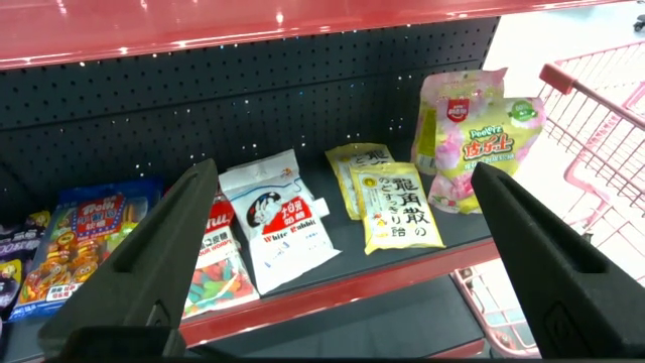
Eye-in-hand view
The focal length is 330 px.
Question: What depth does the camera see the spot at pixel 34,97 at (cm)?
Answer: 47.6 centimetres

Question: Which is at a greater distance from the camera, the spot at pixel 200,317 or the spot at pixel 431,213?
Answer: The spot at pixel 431,213

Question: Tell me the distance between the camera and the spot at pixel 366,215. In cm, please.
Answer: 56.0 centimetres

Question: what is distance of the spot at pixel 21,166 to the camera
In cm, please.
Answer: 53.7 centimetres

